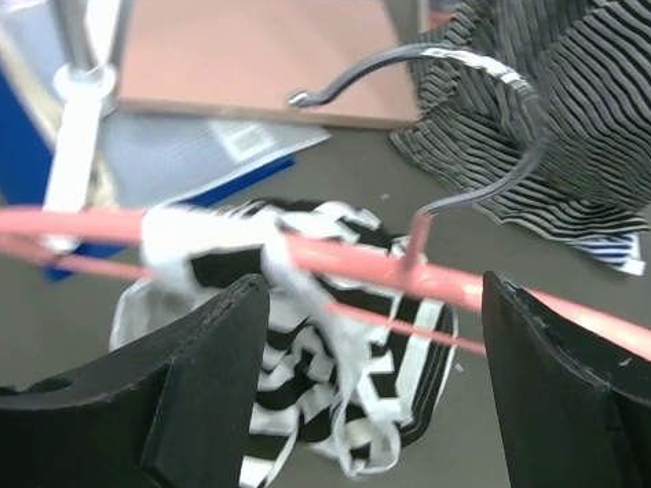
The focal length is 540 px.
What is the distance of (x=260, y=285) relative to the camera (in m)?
0.142

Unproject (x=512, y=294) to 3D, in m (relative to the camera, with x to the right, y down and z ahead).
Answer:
(0.042, 0.012, 0.119)

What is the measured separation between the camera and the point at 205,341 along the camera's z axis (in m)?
0.099

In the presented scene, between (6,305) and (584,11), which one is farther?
(6,305)

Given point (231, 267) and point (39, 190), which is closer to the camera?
point (231, 267)

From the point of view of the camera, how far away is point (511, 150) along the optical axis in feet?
1.872

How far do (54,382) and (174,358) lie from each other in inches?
0.68

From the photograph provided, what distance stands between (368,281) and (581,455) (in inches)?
3.63

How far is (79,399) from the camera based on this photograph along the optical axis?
66 mm

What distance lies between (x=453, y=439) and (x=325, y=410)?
111 millimetres

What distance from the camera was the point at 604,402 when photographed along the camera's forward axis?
6.6 cm

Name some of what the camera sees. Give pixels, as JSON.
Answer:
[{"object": "hanger", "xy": [59, 220]}]

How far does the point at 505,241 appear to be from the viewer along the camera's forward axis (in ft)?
1.789

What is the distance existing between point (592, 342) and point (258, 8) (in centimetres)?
63.5

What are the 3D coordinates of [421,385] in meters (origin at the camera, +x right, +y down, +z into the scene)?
(0.083, 0.121, 0.461)

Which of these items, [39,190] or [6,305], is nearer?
[6,305]

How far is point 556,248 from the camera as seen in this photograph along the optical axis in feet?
1.804

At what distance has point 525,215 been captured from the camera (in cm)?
54.8
